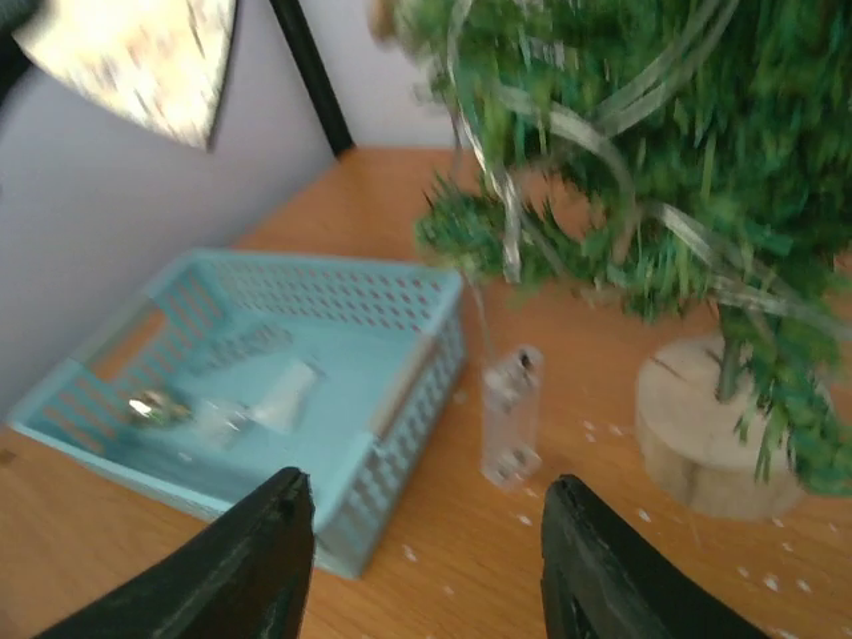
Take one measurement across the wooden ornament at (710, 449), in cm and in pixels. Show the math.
Physical size ≈ 10.1 cm
Opposite edges: (659, 352), (748, 520)
Size in the image = √((748 − 659)² + (520 − 352)²) = 190 px
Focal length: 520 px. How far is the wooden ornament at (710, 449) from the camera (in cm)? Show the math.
Depth = focal length × physical size / size in the image = 520 × 10.1 / 190 = 27.6 cm
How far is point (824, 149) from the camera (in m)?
0.14
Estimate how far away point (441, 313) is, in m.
0.35
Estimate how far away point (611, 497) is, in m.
0.31
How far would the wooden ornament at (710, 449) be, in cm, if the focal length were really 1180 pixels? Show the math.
Depth = focal length × physical size / size in the image = 1180 × 10.1 / 190 = 62.7 cm
